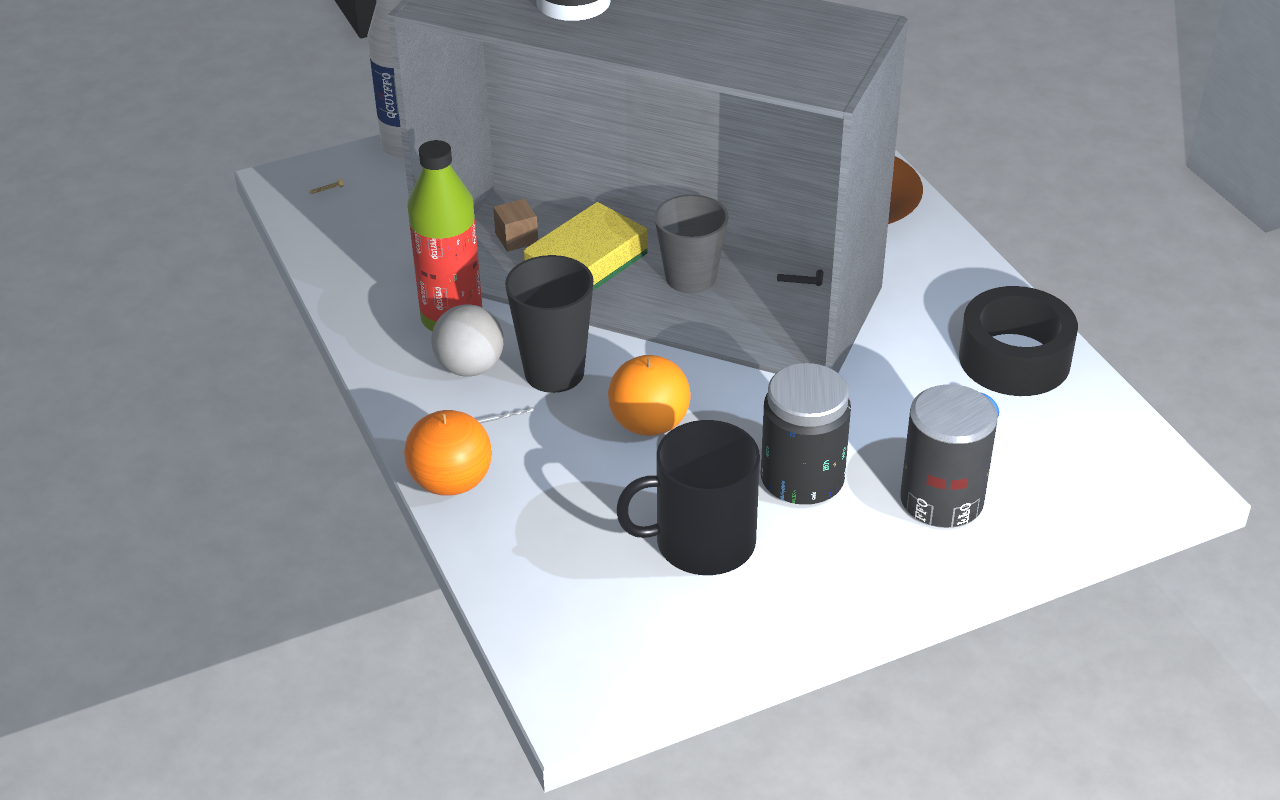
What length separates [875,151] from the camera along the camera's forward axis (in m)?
1.683

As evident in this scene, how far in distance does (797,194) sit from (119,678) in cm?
135.0

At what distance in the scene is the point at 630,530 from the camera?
158.0cm

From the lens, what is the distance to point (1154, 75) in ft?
12.461

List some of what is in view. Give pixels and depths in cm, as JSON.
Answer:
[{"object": "mug", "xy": [699, 514], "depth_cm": 153.9}, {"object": "hex key", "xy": [802, 279], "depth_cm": 186.9}]

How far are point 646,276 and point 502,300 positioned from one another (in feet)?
0.488

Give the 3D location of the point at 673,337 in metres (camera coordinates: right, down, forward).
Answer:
(0.033, -0.061, 1.812)

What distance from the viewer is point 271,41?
393.5cm

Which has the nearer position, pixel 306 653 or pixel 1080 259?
pixel 306 653

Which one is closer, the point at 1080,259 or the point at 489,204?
the point at 489,204

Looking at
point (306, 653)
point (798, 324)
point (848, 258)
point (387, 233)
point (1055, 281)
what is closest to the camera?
point (848, 258)

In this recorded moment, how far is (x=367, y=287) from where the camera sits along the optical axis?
6.190 feet

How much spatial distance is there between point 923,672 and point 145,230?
1.700m

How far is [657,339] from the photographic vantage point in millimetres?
1813

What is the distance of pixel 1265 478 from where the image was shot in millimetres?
2924

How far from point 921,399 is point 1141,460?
0.799 feet

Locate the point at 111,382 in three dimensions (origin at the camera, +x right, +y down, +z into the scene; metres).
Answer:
(-0.892, -0.030, 3.125)

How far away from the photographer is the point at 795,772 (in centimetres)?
251.4
